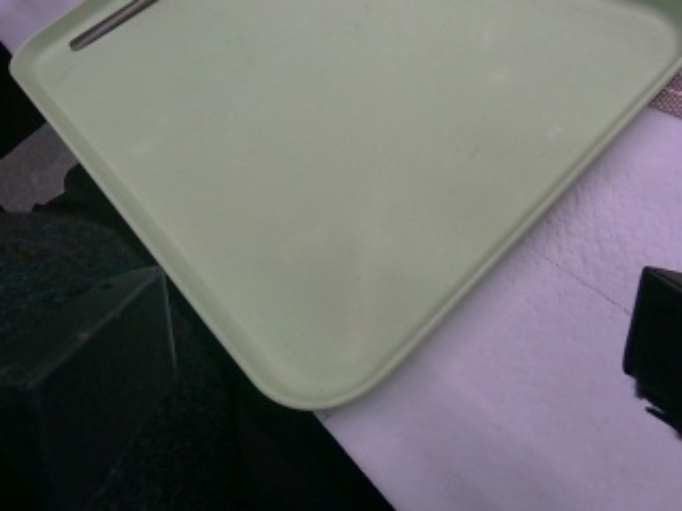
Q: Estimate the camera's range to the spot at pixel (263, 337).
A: Its depth is about 20 cm.
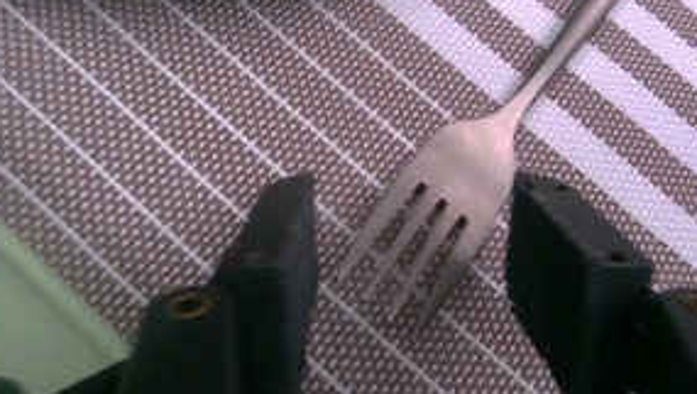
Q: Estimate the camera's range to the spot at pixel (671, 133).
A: Its depth is about 13 cm.
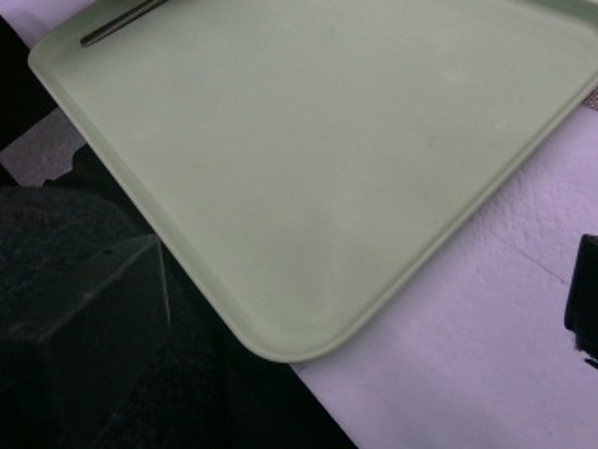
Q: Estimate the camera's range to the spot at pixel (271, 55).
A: Its depth is about 29 cm.
